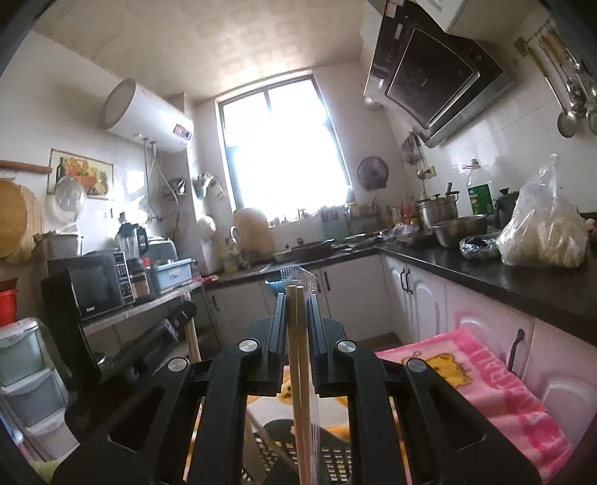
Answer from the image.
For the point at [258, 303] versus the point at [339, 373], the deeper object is the point at [258, 303].
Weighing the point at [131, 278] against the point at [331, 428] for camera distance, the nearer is the point at [331, 428].
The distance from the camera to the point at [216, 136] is 209 cm.
